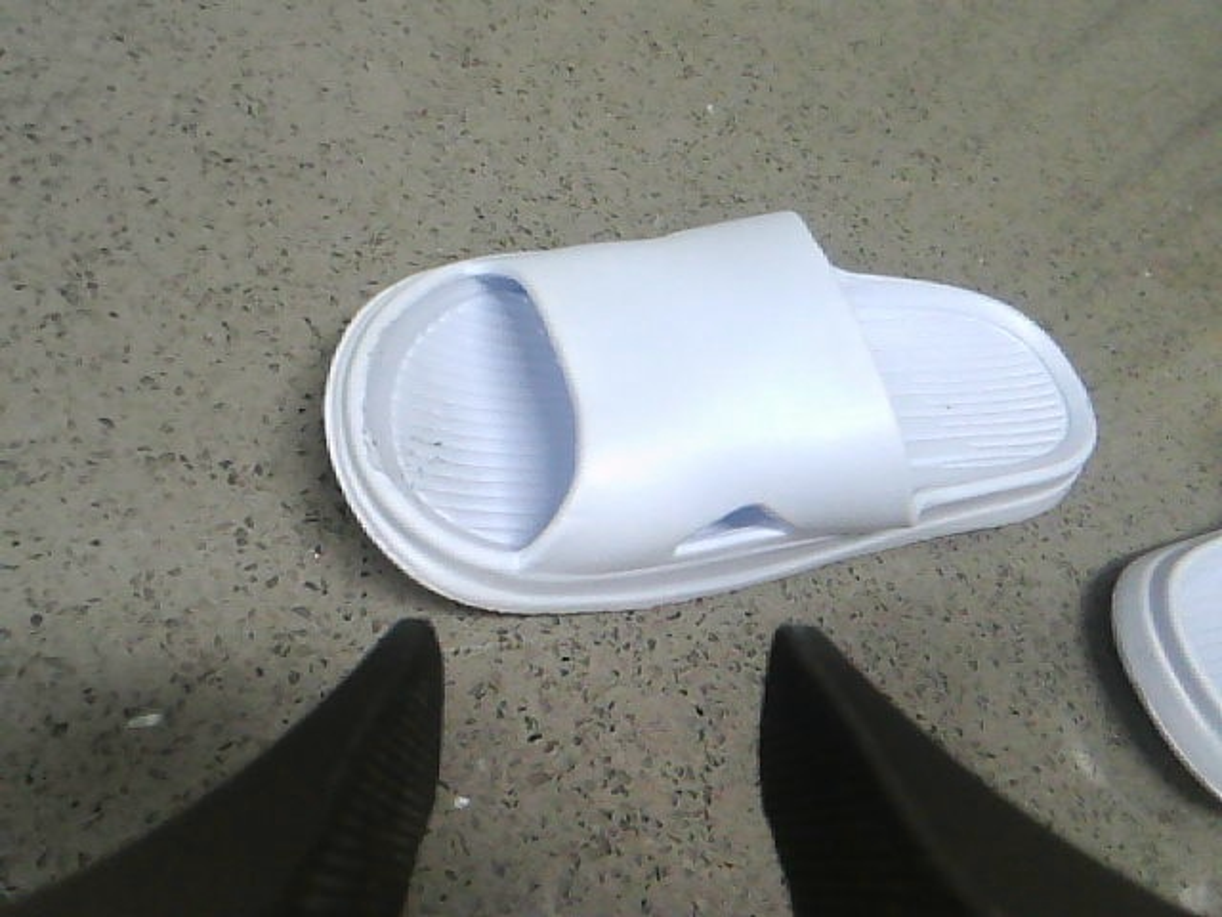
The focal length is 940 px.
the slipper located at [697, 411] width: 9.0 centimeters
